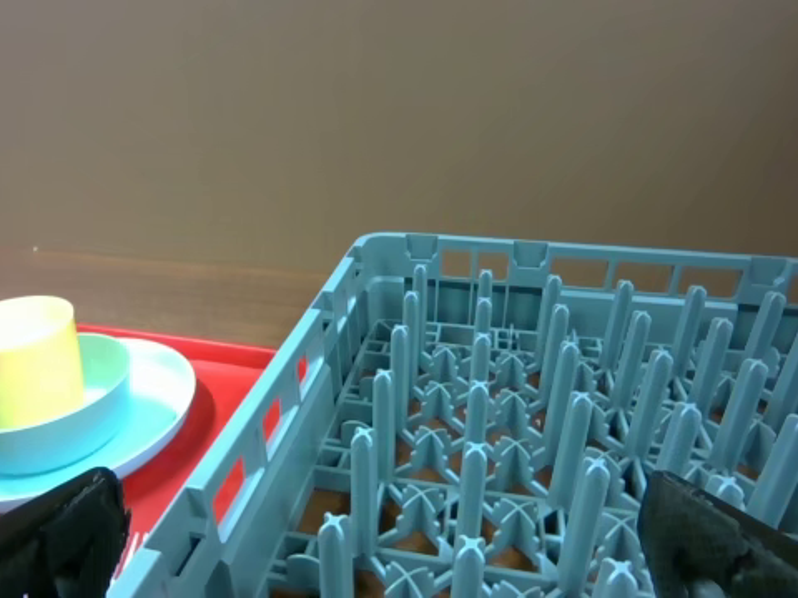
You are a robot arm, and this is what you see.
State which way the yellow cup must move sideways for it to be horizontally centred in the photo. right
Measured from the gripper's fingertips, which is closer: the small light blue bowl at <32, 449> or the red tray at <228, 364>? small light blue bowl
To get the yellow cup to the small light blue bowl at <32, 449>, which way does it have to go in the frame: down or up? down
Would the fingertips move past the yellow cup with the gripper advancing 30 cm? Yes.
